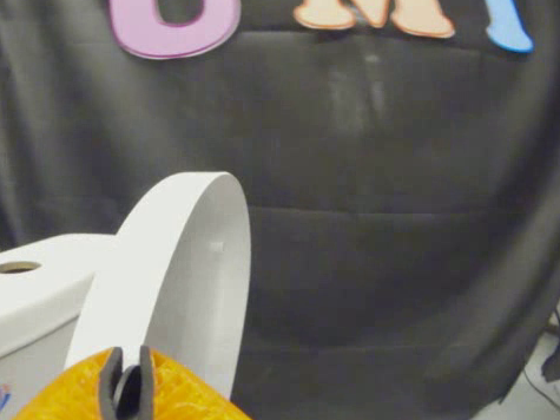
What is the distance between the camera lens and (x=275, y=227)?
2.343 feet

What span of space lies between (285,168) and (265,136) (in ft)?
0.244

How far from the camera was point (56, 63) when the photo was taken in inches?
25.71

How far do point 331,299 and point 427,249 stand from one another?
220 millimetres

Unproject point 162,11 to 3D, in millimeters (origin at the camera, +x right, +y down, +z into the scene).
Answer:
(-200, -455, 648)

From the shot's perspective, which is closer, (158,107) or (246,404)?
(158,107)

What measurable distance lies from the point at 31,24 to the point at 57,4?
8.0 centimetres

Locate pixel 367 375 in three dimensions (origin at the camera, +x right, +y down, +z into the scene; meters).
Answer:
(0.224, 0.405, 0.773)

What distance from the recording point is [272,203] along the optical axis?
27.87 inches

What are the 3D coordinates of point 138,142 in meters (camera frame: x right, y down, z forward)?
(-0.268, -0.152, 0.698)

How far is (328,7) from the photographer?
0.628m

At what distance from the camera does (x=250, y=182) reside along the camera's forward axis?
0.703 metres

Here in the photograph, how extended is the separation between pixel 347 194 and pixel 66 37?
0.674m

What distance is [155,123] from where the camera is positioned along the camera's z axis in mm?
694

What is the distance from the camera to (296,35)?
647mm

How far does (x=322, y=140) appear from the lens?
68.7 cm

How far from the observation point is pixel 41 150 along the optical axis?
662 mm

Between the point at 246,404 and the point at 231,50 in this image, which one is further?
the point at 246,404

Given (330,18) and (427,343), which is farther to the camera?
(427,343)

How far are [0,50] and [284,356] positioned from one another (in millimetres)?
968

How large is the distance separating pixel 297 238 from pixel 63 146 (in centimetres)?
51.3
